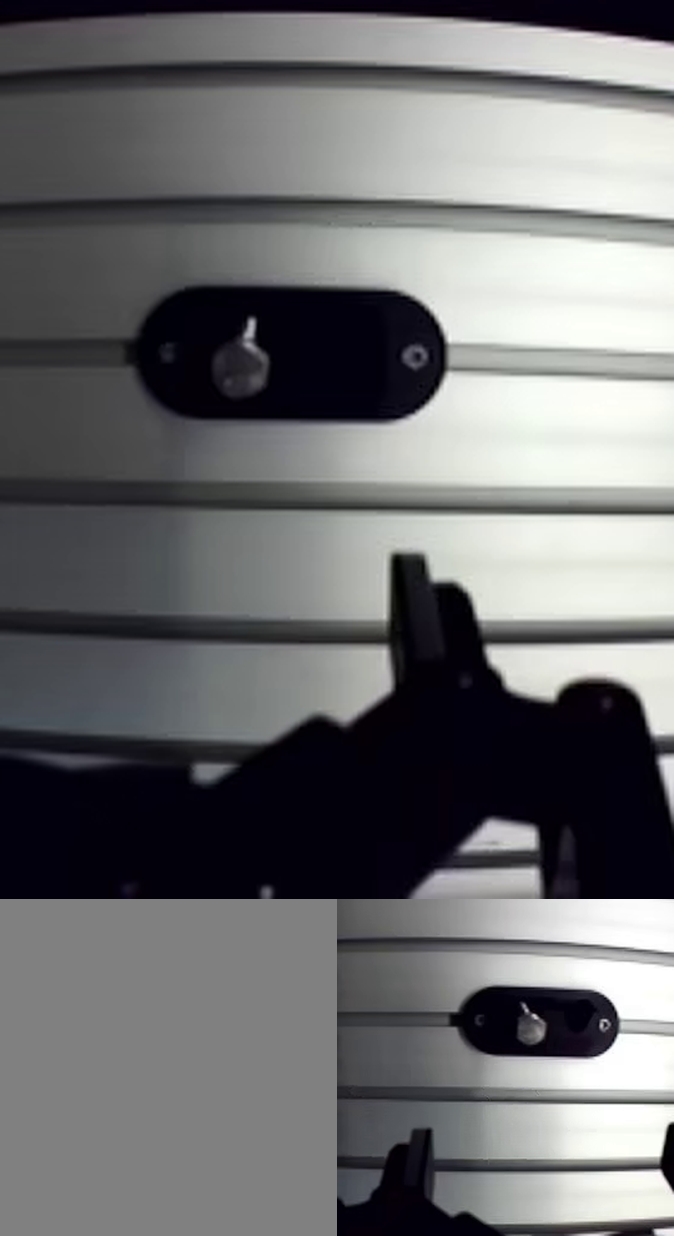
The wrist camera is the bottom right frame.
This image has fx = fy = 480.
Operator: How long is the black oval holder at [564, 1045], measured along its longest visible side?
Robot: ~4.5 inches
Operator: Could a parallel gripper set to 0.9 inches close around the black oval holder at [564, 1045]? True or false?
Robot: false
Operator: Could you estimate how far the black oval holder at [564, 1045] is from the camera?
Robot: ~12.1 inches
